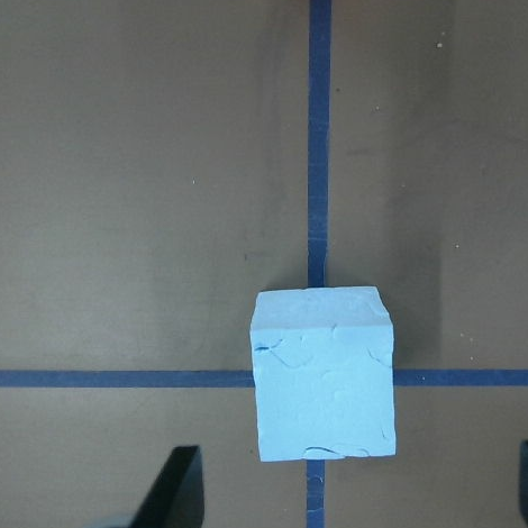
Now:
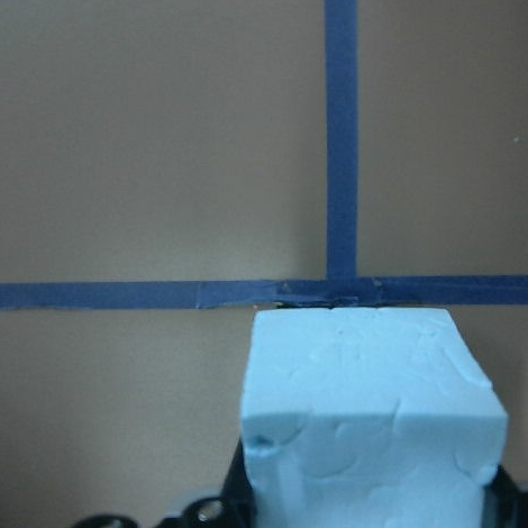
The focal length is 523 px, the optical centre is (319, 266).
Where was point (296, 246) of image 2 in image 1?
out of view
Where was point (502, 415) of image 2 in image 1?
moved
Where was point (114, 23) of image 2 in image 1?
out of view
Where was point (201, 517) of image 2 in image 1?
on the gripper
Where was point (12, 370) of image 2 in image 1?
out of view
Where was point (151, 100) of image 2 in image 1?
out of view
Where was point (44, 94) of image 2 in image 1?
out of view
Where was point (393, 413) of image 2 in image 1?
moved
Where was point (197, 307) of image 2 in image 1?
out of view
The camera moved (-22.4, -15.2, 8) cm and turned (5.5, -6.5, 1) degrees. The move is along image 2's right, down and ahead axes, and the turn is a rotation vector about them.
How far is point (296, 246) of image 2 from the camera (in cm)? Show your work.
In image 1: out of view, so can't triangulate
Estimated depth ≈ 17.7 cm
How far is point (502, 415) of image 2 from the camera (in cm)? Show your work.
In image 1: it moved, so can't triangulate
Estimated depth ≈ 11.3 cm
